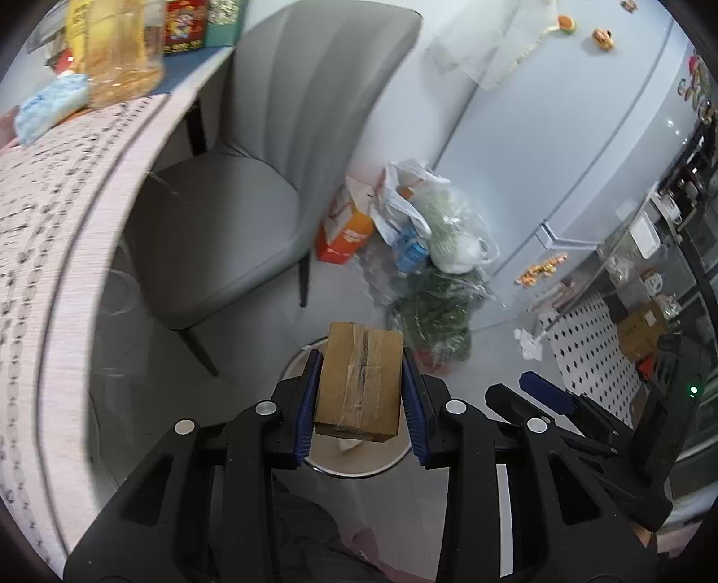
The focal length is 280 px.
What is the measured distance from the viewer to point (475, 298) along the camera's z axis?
29.35 inches

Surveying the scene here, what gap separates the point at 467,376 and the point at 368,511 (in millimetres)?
614

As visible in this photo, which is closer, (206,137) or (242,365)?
(206,137)

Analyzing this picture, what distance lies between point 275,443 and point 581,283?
150.4 centimetres

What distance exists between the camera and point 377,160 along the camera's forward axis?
0.92 metres

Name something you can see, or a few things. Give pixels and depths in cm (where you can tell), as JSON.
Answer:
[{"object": "small brown cardboard box", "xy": [359, 381], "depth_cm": 10.1}, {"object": "table", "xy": [52, 254]}]

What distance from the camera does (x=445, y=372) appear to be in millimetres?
885

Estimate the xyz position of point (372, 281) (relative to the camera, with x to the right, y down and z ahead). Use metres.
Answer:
(0.052, -0.021, 1.020)

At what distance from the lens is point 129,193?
0.13 metres

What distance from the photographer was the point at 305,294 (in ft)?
2.84

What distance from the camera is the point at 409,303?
2.831 ft

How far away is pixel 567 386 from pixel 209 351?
5.357ft

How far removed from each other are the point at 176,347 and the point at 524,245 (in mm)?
1075

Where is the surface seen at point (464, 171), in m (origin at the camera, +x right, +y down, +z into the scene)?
(0.352, -0.384, 0.814)

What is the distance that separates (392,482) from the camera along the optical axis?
2.339 feet

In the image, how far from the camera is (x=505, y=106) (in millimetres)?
586

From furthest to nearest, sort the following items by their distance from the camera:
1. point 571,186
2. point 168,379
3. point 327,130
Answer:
point 168,379 > point 571,186 > point 327,130

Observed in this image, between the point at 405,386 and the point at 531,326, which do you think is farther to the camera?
the point at 531,326
